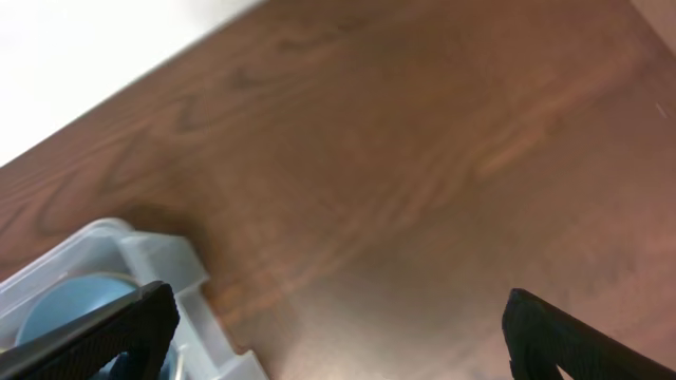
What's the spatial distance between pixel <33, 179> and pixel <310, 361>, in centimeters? Close to 45.1 centimeters.
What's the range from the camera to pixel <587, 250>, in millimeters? Close to 392 millimeters.
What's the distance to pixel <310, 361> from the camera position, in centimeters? Around 41.3 centimeters.
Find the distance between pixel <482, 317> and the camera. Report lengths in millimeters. The camera is 398 millimeters from pixel <482, 317>.
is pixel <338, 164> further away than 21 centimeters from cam yes
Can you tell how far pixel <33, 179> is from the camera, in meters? Approximately 0.471 meters.
